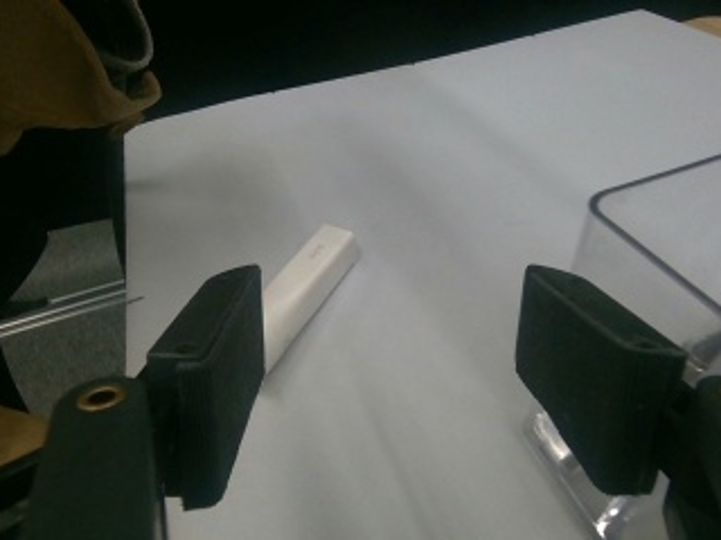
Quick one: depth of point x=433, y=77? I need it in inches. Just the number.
16.2
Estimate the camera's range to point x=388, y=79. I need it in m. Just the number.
0.416
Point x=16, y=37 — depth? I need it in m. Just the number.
0.206
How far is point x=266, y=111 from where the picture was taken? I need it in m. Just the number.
0.387
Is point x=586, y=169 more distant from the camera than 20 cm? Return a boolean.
true
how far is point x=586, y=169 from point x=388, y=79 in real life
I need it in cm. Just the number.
18.9
